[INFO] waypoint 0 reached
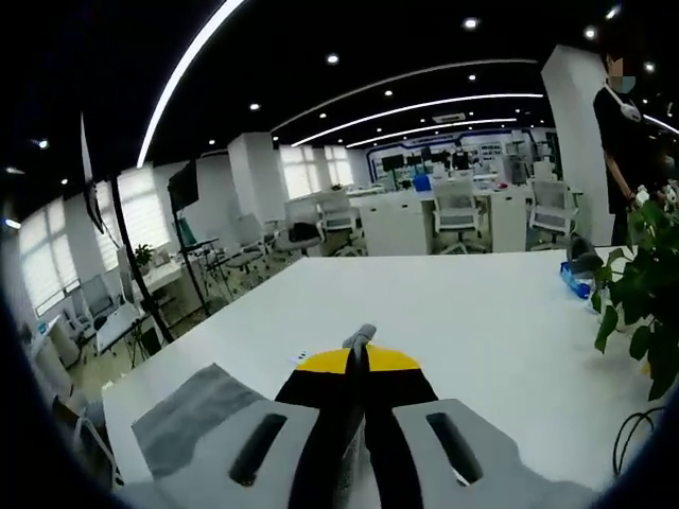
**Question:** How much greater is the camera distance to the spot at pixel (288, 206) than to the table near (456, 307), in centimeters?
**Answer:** 247 cm

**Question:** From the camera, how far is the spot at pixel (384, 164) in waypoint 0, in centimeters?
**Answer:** 514 cm

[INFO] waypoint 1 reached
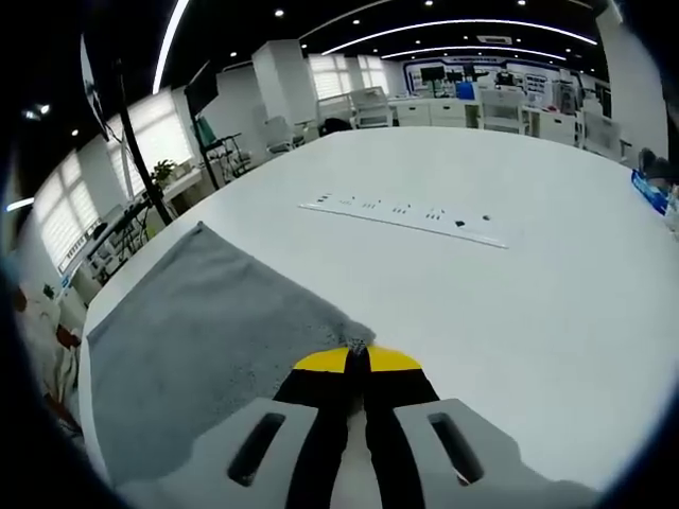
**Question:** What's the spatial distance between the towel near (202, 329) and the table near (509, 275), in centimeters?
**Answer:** 27 cm

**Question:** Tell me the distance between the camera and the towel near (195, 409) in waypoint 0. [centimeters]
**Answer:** 30 cm

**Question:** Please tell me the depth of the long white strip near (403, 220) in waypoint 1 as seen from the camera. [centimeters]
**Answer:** 24 cm

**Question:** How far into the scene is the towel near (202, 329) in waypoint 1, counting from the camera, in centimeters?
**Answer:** 16 cm

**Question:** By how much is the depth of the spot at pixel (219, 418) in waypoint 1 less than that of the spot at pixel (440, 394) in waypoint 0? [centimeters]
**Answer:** 20 cm

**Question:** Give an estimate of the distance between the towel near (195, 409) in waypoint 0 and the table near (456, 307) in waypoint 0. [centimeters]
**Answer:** 66 cm

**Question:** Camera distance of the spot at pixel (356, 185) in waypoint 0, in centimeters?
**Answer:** 570 cm

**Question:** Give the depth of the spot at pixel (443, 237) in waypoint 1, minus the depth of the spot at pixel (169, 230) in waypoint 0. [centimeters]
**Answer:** -325 cm

